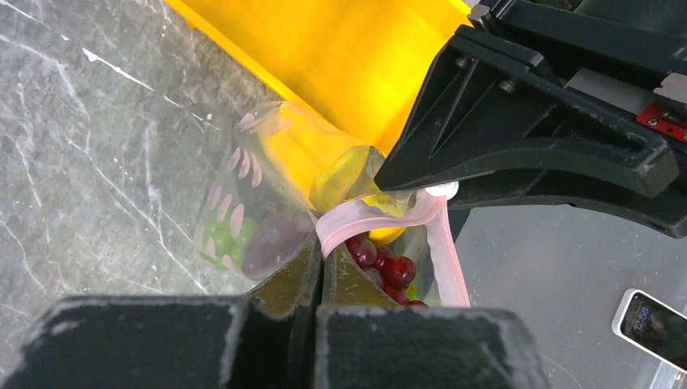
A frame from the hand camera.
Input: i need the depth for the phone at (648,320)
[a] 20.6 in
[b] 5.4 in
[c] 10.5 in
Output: [a] 20.6 in
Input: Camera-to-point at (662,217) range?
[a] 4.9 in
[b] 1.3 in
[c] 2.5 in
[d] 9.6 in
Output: [a] 4.9 in
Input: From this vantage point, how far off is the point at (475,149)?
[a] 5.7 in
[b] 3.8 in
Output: [a] 5.7 in
